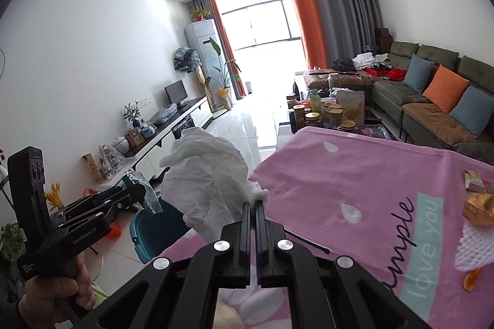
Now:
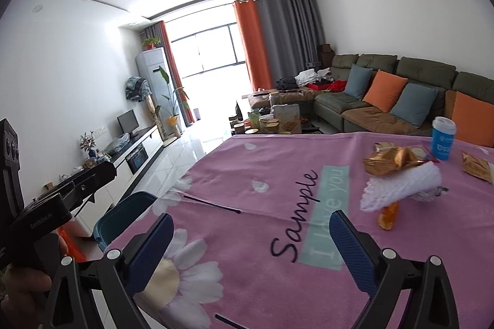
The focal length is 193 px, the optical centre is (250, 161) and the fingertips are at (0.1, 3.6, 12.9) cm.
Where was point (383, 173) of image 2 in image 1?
[480, 224]
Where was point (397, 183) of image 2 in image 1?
[492, 243]
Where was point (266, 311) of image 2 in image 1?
out of view
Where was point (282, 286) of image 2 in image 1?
out of view
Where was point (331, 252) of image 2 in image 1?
[424, 317]
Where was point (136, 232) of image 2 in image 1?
[187, 254]
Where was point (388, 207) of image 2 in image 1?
[477, 268]
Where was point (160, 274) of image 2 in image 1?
[219, 325]
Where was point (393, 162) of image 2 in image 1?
[491, 213]
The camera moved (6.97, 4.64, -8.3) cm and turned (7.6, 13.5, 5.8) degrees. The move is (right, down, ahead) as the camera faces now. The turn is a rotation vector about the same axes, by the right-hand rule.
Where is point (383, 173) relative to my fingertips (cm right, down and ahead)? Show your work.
Match in image 1: (480, 224)
Lens distortion: too large to triangulate
Depth ≈ 21.8 cm
Right of the camera ≈ 18.1 cm
Down from the camera ≈ 1.6 cm
Offset = (right, down, depth) - fingertips = (18.1, 1.6, 21.8) - (0.1, 3.6, 12.9) = (18.0, -2.0, 8.9) cm
Between the fingers? no
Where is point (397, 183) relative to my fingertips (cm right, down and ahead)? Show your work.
Match in image 1: (492, 243)
Lens distortion: too large to triangulate
Depth ≈ 18.8 cm
Right of the camera ≈ 18.2 cm
Down from the camera ≈ 2.7 cm
Offset = (right, down, depth) - fingertips = (18.2, 2.7, 18.8) - (0.1, 3.6, 12.9) = (18.1, -0.9, 5.9) cm
Between the fingers? no
